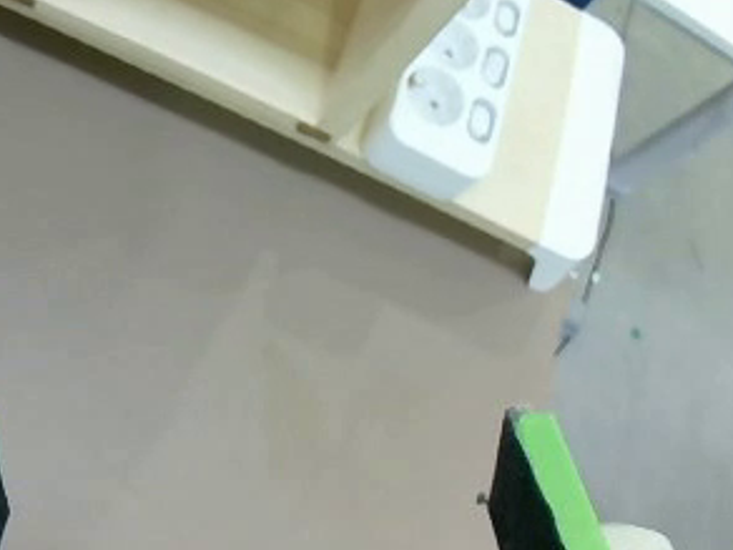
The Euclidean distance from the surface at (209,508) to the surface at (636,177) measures 94.1 centimeters.
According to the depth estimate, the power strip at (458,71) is 54.5 centimeters from the camera.
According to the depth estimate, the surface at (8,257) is 49.7 centimeters from the camera.
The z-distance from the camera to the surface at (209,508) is 50.9 centimeters.
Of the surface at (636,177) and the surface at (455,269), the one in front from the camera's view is the surface at (455,269).
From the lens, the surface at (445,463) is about 57.6 centimeters away.
